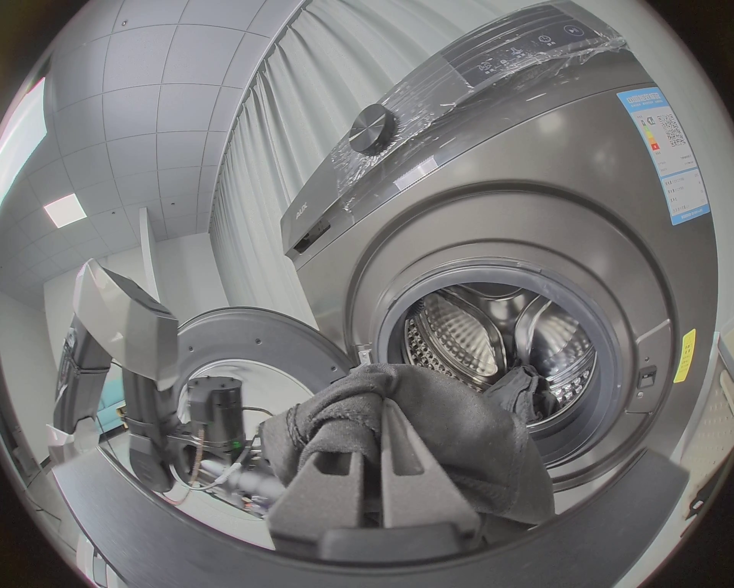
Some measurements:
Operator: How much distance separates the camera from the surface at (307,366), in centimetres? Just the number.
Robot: 30.0
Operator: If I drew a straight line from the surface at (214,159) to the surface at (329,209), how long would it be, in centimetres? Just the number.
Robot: 320.4
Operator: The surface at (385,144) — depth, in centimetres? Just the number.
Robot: 17.7
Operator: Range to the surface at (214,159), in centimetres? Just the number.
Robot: 199.7
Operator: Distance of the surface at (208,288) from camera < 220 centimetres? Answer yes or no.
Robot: no
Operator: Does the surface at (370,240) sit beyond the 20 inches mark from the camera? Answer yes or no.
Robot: no
